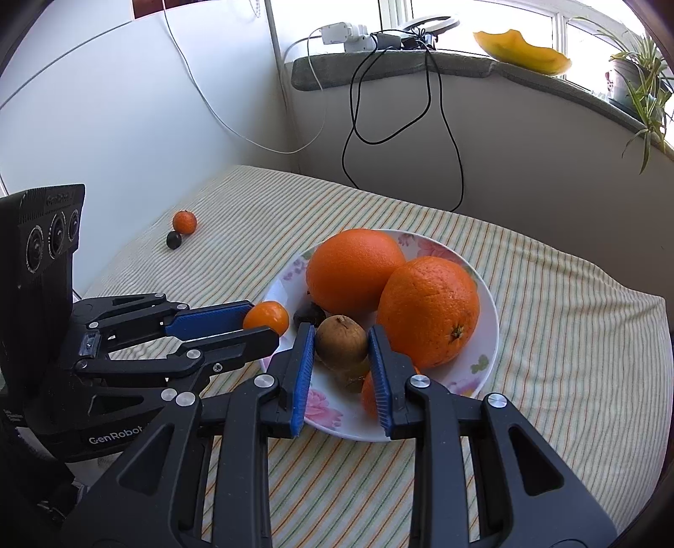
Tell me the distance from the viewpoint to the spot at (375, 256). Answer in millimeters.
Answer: 167 mm, roughly.
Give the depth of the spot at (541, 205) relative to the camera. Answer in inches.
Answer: I'd say 13.9 in.
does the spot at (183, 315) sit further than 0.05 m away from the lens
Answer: yes
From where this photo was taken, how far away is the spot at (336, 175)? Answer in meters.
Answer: It's roughly 0.575 m from the lens.
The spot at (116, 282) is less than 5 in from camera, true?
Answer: no
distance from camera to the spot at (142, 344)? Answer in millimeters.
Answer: Looks like 201 mm.
